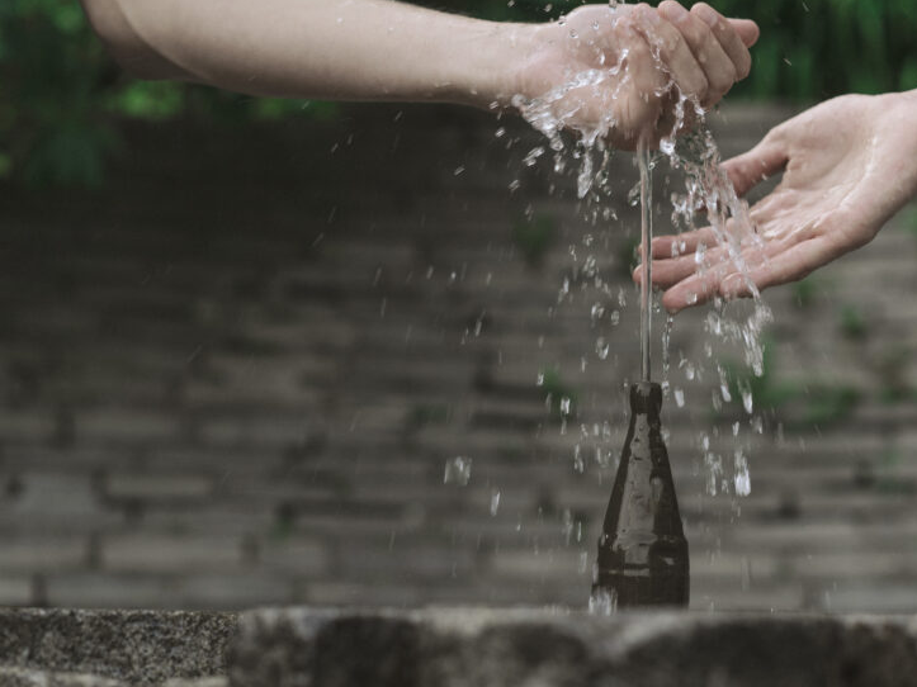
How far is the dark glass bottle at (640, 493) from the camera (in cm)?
133.3
